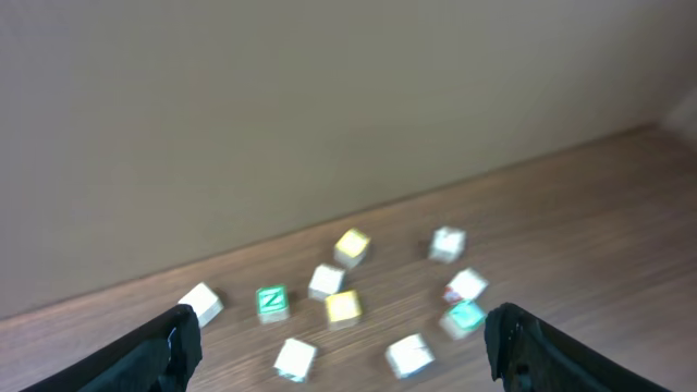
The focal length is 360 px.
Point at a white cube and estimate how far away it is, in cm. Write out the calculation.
Location: (202, 298)
Edge pixels: (190, 290), (213, 317)
Span in the image = √((213 − 190)² + (317 − 290)²) = 35 px
Actual span ≈ 3.9 cm
Depth = focal length × actual span / span in the image = 360 × 3.9 / 35 = 40.1 cm
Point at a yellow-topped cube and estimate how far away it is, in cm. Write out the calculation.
Location: (342, 303)
Edge pixels: (339, 293), (347, 326)
Span in the image = √((347 − 339)² + (326 − 293)²) = 34 px
Actual span ≈ 3.7 cm
Depth = focal length × actual span / span in the image = 360 × 3.7 / 34 = 39.2 cm
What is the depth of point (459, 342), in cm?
40.4
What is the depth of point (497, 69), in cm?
41.4
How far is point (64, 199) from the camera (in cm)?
31.5
